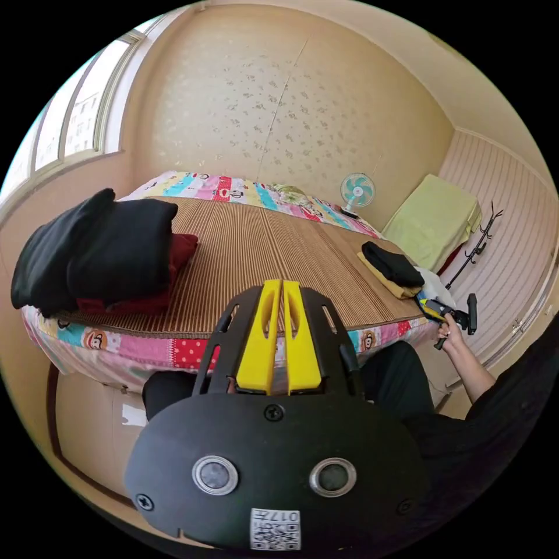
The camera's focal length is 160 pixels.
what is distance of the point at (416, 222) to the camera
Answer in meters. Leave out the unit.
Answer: 1.97
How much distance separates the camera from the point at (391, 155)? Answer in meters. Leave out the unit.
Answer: 1.57
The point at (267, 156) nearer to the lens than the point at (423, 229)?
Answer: yes
